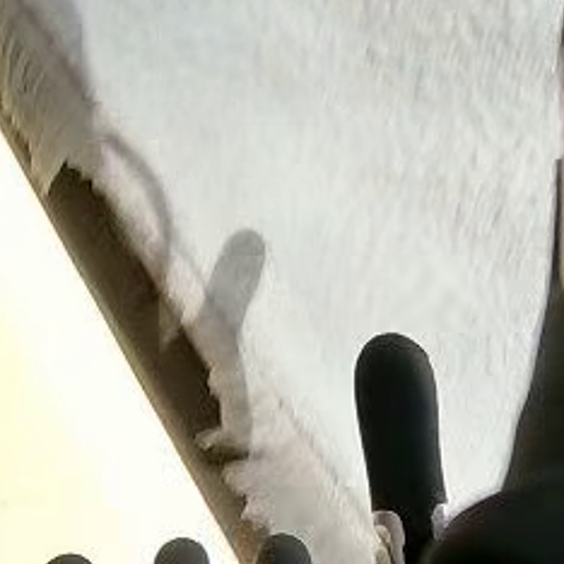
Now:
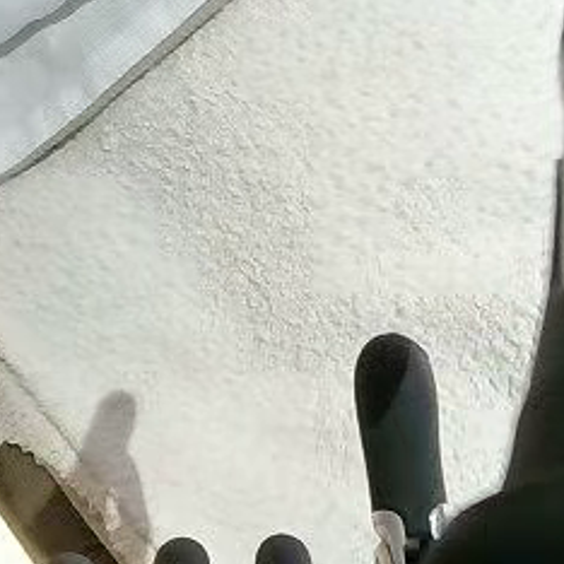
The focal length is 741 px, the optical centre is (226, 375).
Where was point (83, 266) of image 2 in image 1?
out of view
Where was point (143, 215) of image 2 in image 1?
out of view
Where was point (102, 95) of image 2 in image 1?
out of view
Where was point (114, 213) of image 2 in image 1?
out of view
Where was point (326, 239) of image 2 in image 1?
out of view
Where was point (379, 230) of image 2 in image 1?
out of view
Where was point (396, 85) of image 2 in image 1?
out of view
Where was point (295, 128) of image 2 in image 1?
out of view
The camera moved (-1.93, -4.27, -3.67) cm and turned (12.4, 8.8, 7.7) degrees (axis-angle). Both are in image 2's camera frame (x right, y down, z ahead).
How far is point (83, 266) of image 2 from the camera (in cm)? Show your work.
In image 1: out of view, so can't triangulate
Estimated depth ≈ 33.9 cm
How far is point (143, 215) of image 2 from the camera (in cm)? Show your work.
In image 1: out of view, so can't triangulate
Estimated depth ≈ 33.3 cm
